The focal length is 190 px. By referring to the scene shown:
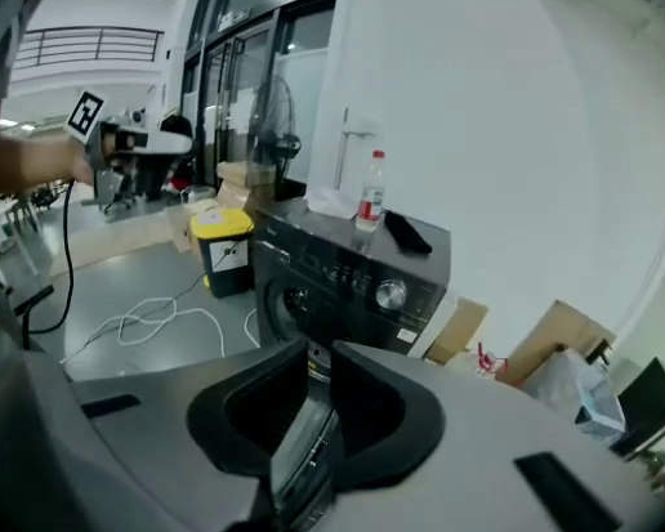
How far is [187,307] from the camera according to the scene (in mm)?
1167

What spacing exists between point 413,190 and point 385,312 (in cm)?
80.6

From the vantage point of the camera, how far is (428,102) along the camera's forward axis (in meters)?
0.74

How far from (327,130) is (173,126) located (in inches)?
105.91

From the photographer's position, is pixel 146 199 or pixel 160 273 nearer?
pixel 160 273

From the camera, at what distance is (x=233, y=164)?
61.91 inches

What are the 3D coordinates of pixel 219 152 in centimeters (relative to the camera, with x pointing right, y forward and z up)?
(-150.7, 213.8, 150.6)

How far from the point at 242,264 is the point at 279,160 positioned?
732mm

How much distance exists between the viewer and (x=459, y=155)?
786 millimetres

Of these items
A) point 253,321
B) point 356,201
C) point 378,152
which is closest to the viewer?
point 378,152

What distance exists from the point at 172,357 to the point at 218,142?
2.58 metres

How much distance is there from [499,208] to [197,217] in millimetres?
1745

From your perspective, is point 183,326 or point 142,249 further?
point 142,249

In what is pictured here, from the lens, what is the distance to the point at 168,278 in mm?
1313

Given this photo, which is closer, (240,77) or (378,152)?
(378,152)

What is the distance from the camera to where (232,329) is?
114.7 centimetres

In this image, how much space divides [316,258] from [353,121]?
959 mm

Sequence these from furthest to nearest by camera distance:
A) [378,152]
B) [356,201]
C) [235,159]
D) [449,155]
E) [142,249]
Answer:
[235,159] → [142,249] → [449,155] → [356,201] → [378,152]

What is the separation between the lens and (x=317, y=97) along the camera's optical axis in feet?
4.28

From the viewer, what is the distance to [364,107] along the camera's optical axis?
0.91 meters

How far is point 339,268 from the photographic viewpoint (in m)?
0.47

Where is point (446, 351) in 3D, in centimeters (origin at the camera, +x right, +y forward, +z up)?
(67.0, 103.5, -50.6)

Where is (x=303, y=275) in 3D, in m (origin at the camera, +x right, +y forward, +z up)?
(-0.082, 0.553, -0.026)
